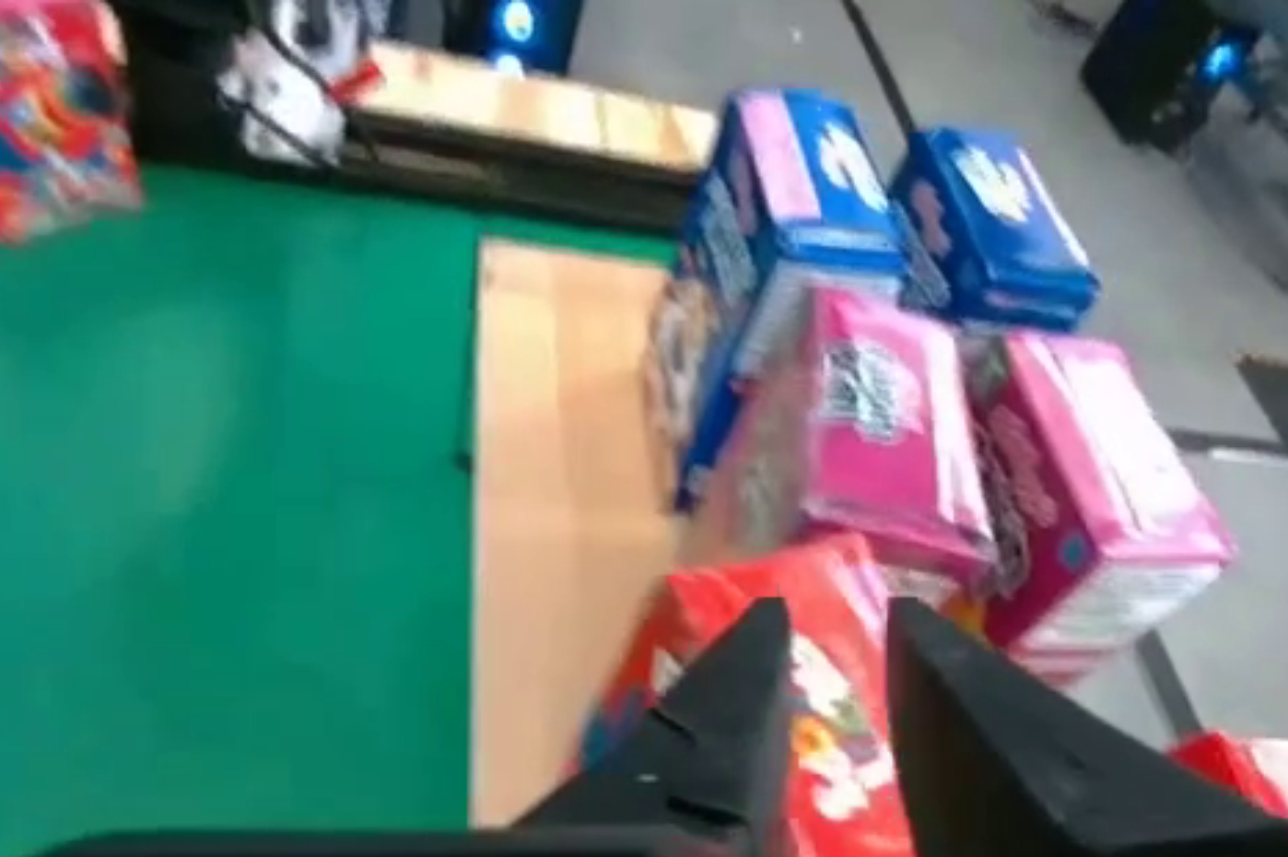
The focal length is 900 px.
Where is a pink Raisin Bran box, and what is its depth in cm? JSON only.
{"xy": [1118, 548], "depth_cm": 19.9}
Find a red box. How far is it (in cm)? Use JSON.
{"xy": [6, 64], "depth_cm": 40.8}
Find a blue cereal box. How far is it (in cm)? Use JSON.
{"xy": [1001, 275], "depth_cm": 25.3}
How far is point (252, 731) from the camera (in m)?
0.364
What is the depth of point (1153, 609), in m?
0.223
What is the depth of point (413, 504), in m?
0.452
